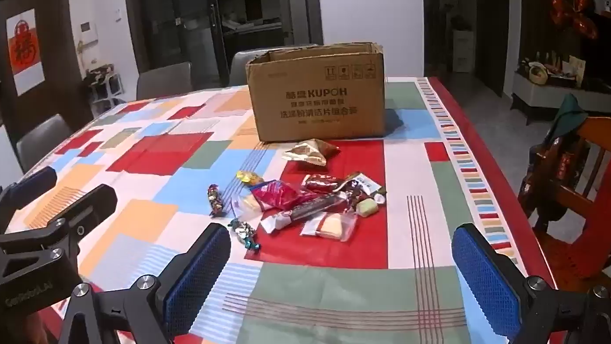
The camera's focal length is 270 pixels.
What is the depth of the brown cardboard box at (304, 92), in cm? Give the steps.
Actual size ≈ 22.9 cm
Endpoints: (251, 96), (384, 88)
Apparent size = √((384 - 251)² + (96 - 88)²) = 133 px
Depth = focal length × actual size / apparent size = 270 × 22.9 / 133 = 46.5 cm
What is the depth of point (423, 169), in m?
0.393
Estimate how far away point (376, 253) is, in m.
0.269
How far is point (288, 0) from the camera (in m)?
1.635
